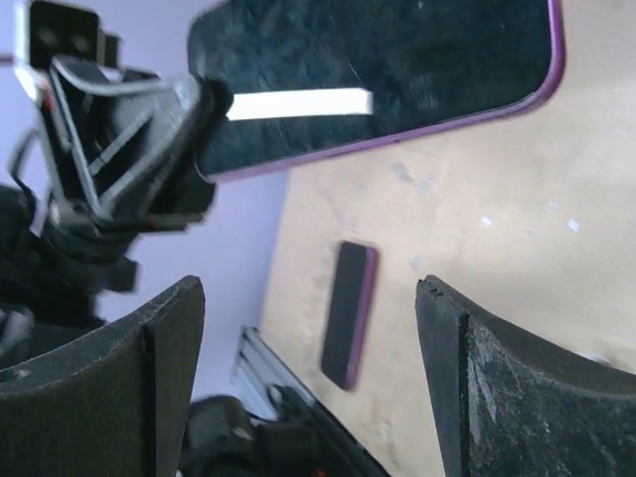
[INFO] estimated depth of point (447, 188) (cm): 40
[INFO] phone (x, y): (380, 50)
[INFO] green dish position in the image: not visible
